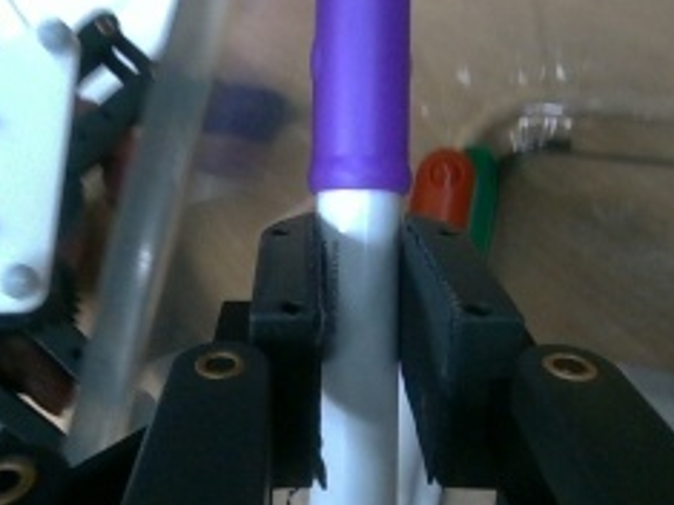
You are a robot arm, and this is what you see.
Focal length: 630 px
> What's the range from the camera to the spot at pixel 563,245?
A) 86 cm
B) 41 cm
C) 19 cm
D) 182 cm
C
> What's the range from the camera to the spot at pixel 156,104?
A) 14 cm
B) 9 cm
B
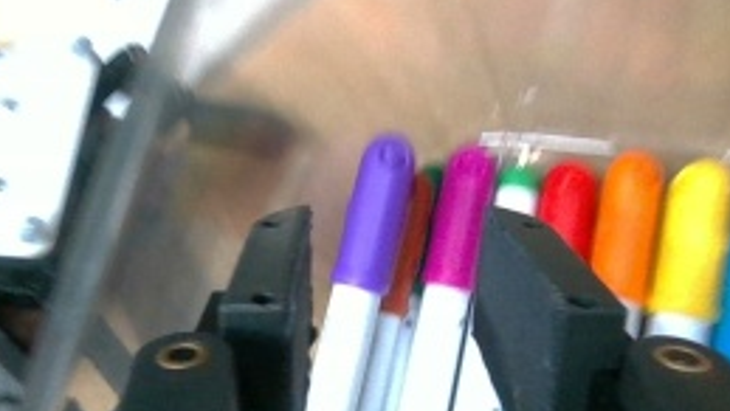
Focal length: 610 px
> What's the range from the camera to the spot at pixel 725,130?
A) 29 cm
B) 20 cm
B
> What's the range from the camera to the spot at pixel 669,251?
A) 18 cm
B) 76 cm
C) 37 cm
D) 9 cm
A
